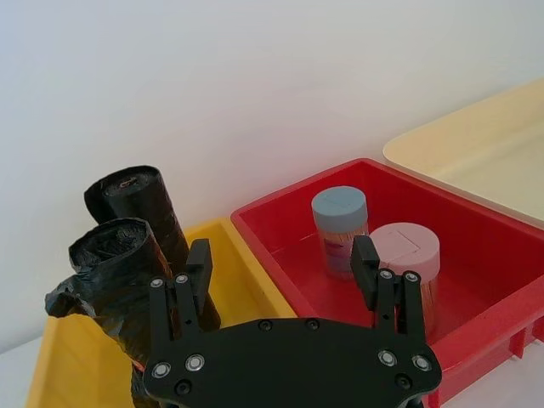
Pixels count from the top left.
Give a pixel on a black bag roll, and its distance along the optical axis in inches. (132,200), 9 inches
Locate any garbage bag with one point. (106,272)
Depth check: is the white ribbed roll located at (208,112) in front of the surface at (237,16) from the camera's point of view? I can't spot any white ribbed roll.
